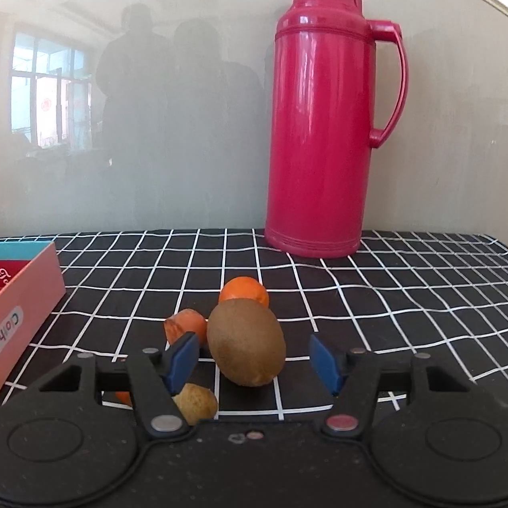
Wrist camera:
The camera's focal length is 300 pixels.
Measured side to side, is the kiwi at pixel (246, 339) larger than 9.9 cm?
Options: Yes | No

No

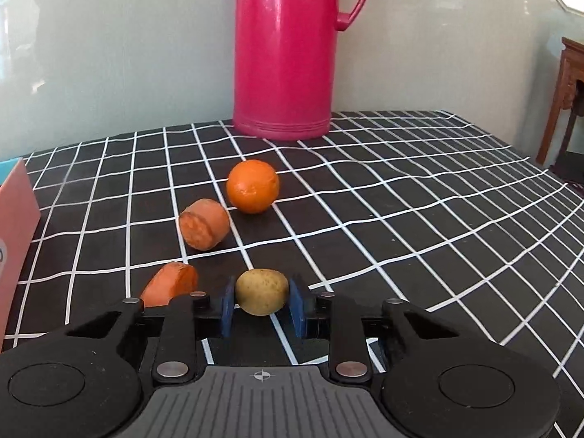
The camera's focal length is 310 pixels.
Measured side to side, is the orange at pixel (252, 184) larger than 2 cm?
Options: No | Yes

Yes

